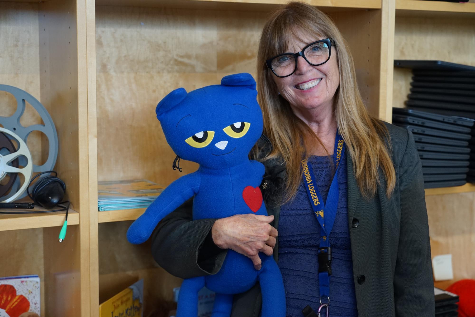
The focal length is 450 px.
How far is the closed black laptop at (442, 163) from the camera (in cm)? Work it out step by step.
Opposite edges: (421, 162), (469, 163)
True span ≈ 16.3 cm
Span in the image = sqrt((469 - 421)^2 + (163 - 162)^2) = 48 px
Depth = focal length * true span / span in the image = 450 * 16.3 / 48 = 152.8 cm
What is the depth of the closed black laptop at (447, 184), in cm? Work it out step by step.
Opposite edges: (424, 185), (466, 182)
True span ≈ 14.4 cm
Span in the image = sqrt((466 - 424)^2 + (185 - 182)^2) = 42 px
Depth = focal length * true span / span in the image = 450 * 14.4 / 42 = 154.3 cm
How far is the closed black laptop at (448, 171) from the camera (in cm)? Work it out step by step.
Opposite edges: (422, 170), (468, 170)
True span ≈ 15.8 cm
Span in the image = 468 - 422 = 46 px
Depth = focal length * true span / span in the image = 450 * 15.8 / 46 = 154.6 cm
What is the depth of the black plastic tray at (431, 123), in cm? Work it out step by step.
Opposite edges: (392, 117), (470, 130)
True span ≈ 26.9 cm
Span in the image = sqrt((470 - 392)^2 + (130 - 117)^2) = 79 px
Depth = focal length * true span / span in the image = 450 * 26.9 / 79 = 153.2 cm
